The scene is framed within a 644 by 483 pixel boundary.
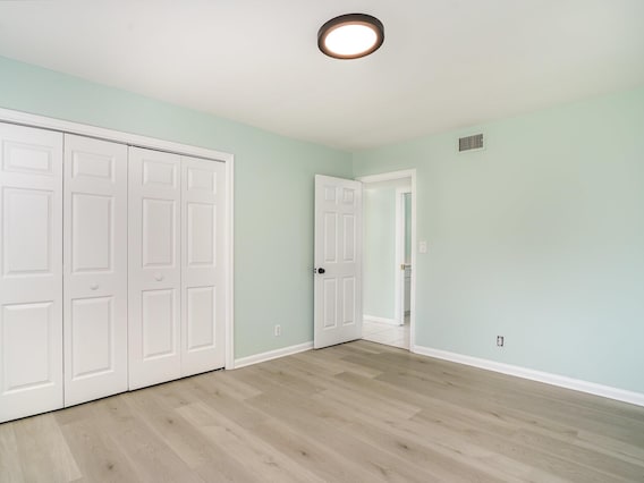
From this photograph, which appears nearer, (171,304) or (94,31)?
(94,31)

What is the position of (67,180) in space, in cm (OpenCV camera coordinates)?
(-195, -46, 265)

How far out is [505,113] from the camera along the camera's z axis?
3529 mm

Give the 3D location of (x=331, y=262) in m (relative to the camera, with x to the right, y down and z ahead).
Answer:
(0.11, 0.26, 4.53)

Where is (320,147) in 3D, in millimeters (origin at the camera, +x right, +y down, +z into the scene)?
(-28, -1191, 4566)

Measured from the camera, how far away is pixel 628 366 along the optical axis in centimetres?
301

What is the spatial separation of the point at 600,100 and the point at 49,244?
4578mm

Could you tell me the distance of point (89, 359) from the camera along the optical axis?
9.02 feet

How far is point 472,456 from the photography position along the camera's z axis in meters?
2.18

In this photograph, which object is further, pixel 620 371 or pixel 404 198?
pixel 404 198

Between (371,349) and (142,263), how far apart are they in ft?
9.20

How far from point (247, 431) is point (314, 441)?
0.47 meters

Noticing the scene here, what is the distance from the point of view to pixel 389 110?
3.42m

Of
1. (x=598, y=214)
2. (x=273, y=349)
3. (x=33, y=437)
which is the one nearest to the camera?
(x=33, y=437)

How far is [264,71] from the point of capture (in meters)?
2.64

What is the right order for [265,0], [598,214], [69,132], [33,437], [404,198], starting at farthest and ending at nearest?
1. [404,198]
2. [598,214]
3. [69,132]
4. [33,437]
5. [265,0]

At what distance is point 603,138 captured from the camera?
313 centimetres

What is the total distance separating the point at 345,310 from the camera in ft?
15.5

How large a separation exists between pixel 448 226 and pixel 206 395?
2997 millimetres

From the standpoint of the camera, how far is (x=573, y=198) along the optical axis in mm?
3275

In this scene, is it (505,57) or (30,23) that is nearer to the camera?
(30,23)

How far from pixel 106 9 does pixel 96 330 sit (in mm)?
2259

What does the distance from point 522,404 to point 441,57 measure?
8.86 ft
